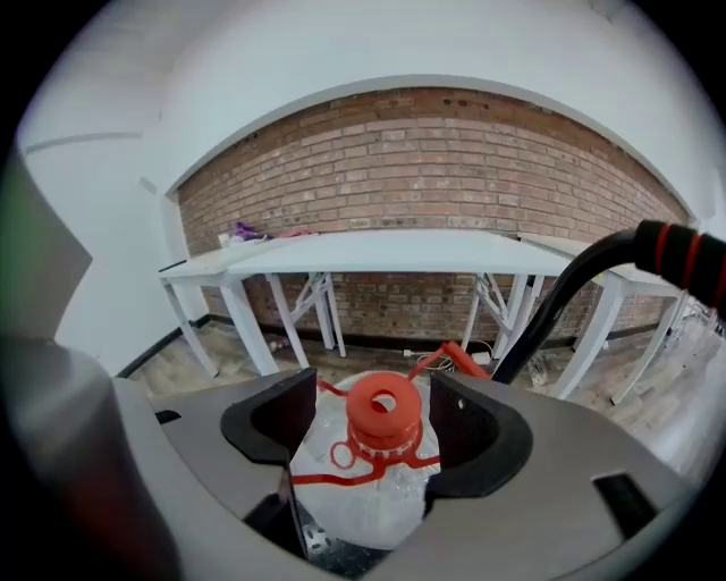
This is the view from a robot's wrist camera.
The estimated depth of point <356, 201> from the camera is 783 millimeters.
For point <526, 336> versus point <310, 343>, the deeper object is point <310, 343>.
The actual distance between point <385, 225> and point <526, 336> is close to 759 millimeters.
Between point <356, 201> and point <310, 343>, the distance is 1006 millimeters.
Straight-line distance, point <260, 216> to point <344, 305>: 781 millimeters.
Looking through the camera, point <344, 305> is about 1047 millimeters away.
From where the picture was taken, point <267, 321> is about 1283 millimeters away.
